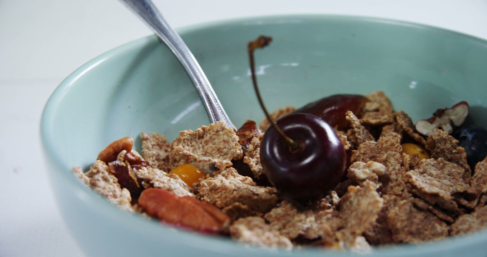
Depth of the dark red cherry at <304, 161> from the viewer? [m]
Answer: Approximately 0.188 metres.
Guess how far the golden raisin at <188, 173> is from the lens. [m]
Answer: Approximately 0.231 metres.
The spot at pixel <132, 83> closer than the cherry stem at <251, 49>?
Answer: No.
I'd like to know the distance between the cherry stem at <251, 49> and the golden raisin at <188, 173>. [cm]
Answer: Approximately 7.3 centimetres.
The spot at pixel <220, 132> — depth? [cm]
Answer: Approximately 23.8 centimetres.
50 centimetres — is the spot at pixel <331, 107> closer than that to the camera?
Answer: Yes.
